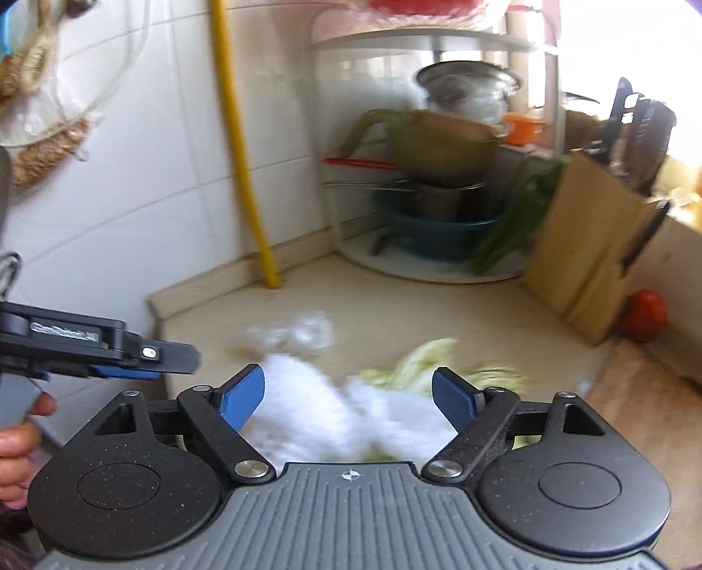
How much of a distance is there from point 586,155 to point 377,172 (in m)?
0.324

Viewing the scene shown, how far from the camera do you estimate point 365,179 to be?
0.504 metres

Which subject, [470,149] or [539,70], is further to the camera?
[539,70]

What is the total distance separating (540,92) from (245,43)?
1.806ft

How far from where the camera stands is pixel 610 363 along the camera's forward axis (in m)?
0.277

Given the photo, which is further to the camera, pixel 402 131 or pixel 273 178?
pixel 273 178

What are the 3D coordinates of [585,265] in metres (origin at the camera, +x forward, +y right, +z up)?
(0.315, 0.271, 0.033)

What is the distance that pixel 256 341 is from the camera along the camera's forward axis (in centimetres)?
34.9

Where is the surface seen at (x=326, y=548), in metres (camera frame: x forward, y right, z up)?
(0.038, -0.004, -0.039)

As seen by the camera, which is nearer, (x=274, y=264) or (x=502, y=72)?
(x=502, y=72)

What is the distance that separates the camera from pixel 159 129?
0.322m

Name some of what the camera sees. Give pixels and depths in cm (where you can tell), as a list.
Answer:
- yellow pipe [246, 175]: 40.8 cm
- blue basin [435, 236]: 44.1 cm
- tomato [645, 313]
- cabbage scraps [421, 364]: 30.0 cm
- plastic wrap [299, 331]: 35.0 cm
- wooden cutting board [584, 250]: 31.3 cm

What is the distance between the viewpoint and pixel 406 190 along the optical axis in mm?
463

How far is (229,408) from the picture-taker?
0.089 metres

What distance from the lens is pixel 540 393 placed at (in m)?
0.293

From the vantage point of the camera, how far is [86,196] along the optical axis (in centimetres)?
30.3

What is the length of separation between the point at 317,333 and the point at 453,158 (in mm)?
278

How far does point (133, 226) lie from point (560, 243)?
558 millimetres
